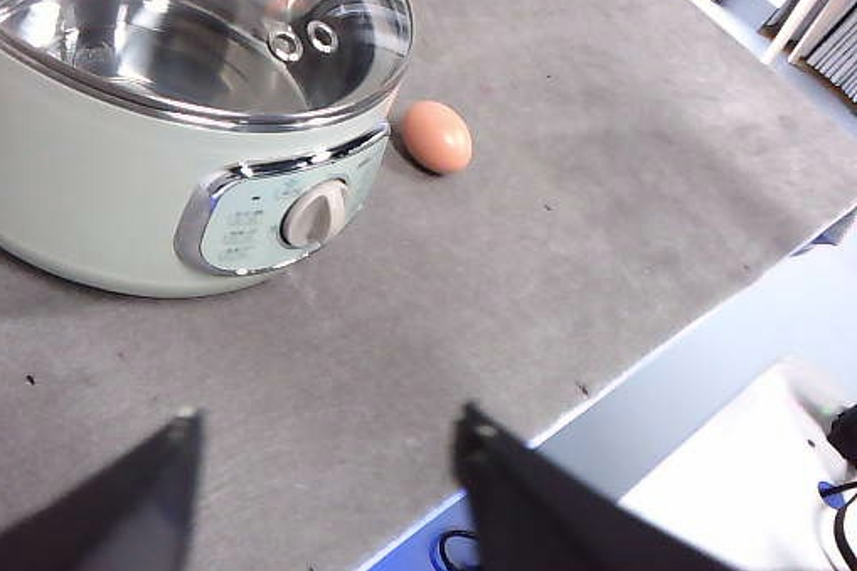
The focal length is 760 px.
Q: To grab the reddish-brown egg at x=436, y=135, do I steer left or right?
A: Right
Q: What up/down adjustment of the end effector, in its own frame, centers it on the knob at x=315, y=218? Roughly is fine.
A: 0.03 metres down
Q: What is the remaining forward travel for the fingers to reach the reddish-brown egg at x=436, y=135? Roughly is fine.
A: 0.42 metres
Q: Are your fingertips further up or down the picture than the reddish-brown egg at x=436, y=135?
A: Down
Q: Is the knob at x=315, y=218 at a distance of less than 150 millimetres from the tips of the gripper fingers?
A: No
